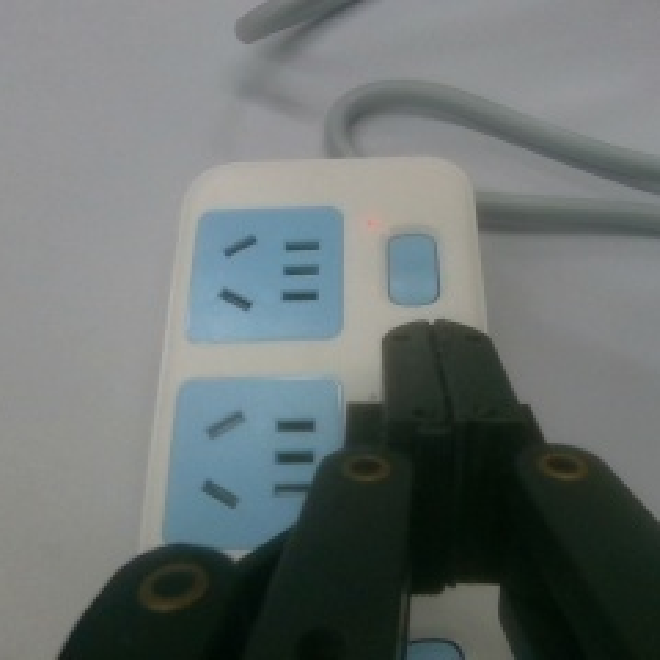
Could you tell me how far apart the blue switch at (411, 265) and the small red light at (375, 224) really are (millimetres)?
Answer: about 14mm
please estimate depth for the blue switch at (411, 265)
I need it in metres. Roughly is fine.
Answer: about 0.13m
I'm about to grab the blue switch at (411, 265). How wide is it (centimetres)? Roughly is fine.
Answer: about 1cm
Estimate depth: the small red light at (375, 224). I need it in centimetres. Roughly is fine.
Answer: about 14cm
